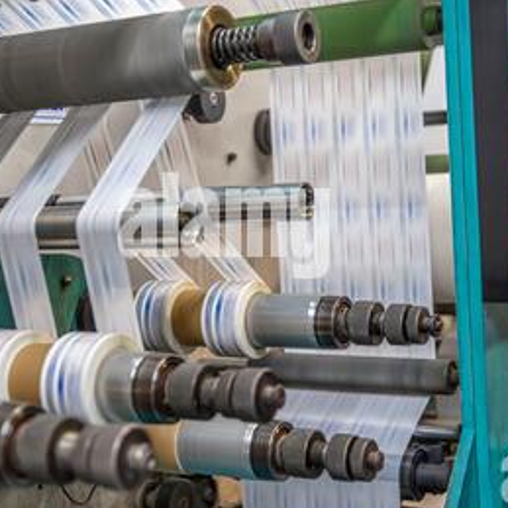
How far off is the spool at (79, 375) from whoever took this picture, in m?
1.767 m
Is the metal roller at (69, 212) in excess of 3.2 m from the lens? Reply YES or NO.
NO
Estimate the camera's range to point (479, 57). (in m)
2.378 m
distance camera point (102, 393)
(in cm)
177.9 cm
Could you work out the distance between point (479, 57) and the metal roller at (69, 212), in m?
0.808 m
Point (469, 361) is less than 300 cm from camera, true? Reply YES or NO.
YES
